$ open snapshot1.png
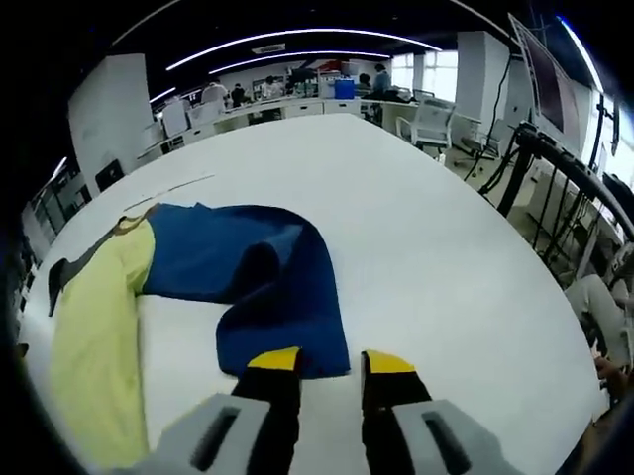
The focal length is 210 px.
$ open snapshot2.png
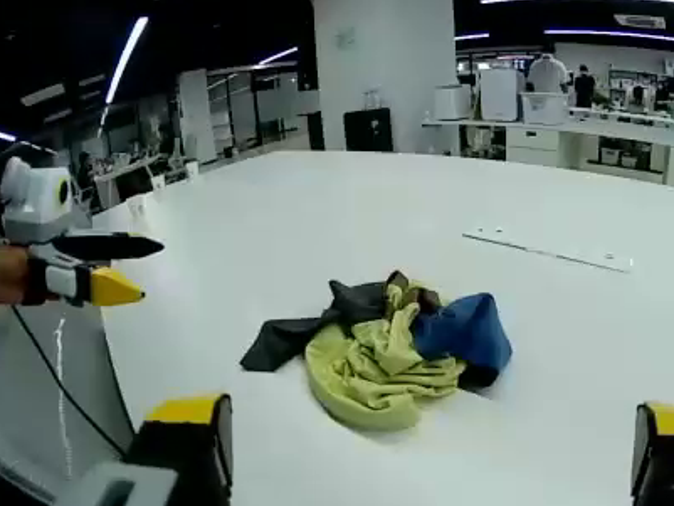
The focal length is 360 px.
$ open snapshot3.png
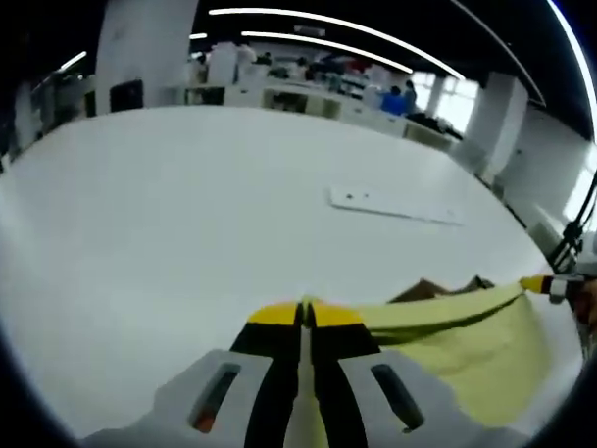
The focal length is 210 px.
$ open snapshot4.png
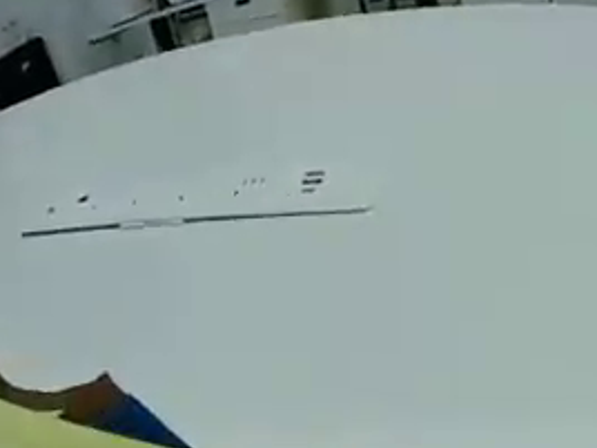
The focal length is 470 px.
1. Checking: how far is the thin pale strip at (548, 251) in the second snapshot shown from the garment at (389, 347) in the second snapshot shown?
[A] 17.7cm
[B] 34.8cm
B
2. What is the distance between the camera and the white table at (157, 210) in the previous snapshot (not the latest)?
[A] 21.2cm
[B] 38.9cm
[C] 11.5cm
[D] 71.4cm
A
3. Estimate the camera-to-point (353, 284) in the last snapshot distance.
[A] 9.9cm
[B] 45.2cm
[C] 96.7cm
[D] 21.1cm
D
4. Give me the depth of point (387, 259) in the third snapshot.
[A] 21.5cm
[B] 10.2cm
A
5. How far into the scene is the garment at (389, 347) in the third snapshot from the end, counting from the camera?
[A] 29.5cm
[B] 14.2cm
A
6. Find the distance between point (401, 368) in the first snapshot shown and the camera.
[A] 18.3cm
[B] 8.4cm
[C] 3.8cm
B
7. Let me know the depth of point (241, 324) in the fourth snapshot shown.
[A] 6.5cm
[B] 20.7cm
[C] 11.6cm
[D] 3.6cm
B
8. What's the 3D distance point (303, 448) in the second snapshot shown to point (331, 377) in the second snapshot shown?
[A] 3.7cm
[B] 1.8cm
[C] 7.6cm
C
